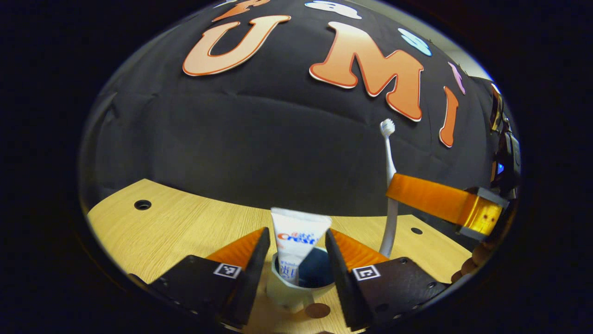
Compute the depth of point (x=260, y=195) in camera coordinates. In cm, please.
Roughly 38.0 cm

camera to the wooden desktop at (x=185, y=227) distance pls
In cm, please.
Roughly 23.4 cm

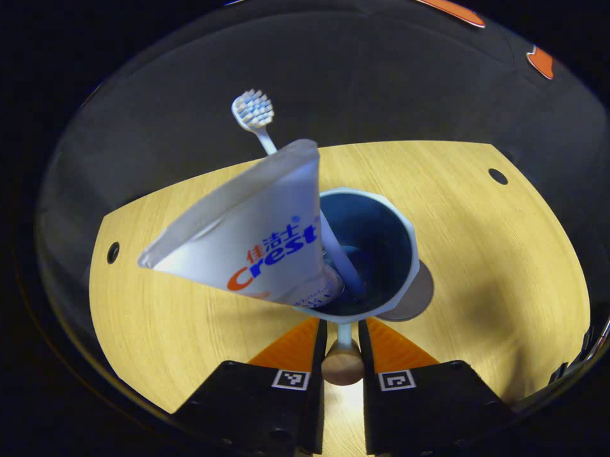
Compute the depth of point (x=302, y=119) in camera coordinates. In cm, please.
Roughly 29.9 cm

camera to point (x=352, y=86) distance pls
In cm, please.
Roughly 23.3 cm

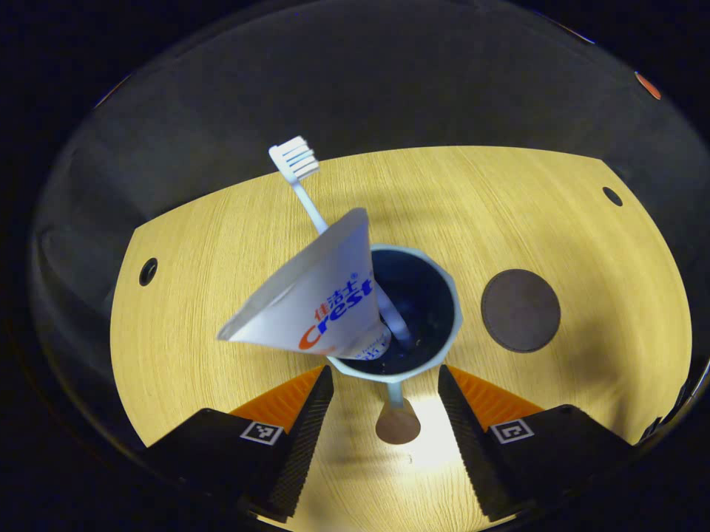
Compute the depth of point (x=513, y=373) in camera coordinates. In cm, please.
Roughly 22.1 cm

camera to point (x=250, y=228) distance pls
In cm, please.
Roughly 37.6 cm

